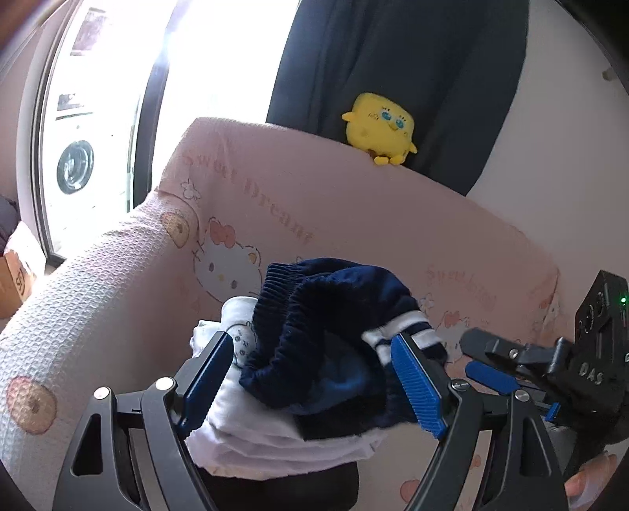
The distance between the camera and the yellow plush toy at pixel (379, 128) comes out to eighteen inches.
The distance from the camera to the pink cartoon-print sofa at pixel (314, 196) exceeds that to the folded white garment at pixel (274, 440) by fourteen inches.
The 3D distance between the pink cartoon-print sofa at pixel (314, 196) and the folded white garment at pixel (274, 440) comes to seventeen inches.
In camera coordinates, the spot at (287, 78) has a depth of seventeen inches.
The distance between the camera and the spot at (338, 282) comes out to six inches.
